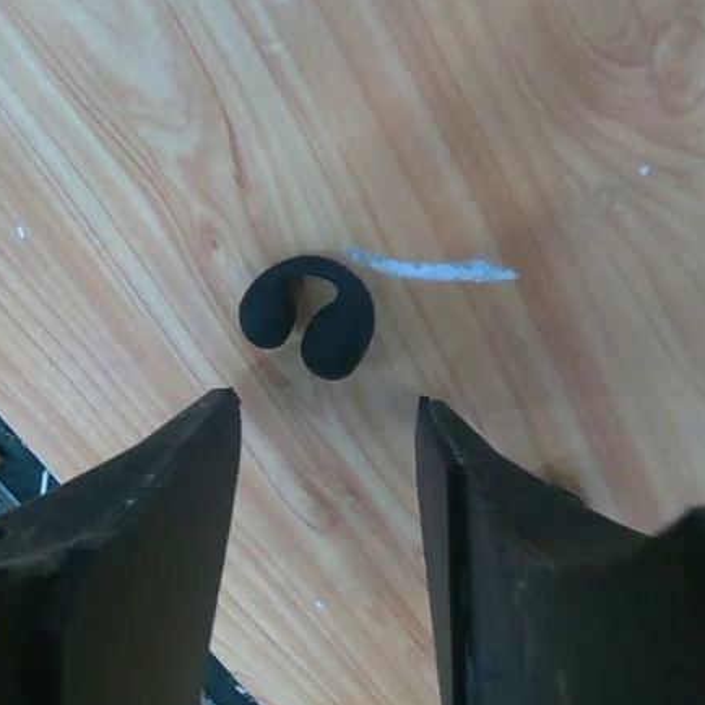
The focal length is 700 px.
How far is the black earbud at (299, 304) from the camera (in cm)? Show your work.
Actual size ~ 2.7 cm
Endpoints: (253, 282), (370, 339)
Size in pixels = sqrt((370 - 253)**2 + (339 - 282)**2) = 130 px
Depth = focal length * actual size / size in pixels = 700 * 2.7 / 130 = 14.5 cm
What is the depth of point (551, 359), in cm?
14.5
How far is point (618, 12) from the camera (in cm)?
11.6
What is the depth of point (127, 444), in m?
0.17
